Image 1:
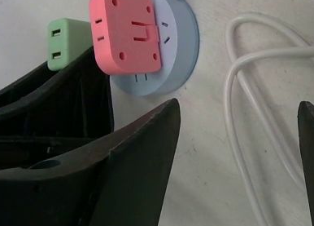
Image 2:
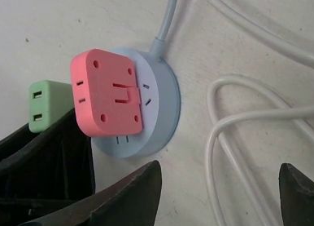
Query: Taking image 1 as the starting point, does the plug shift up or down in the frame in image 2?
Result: Down.
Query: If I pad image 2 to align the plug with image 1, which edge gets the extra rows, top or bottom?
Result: Bottom.
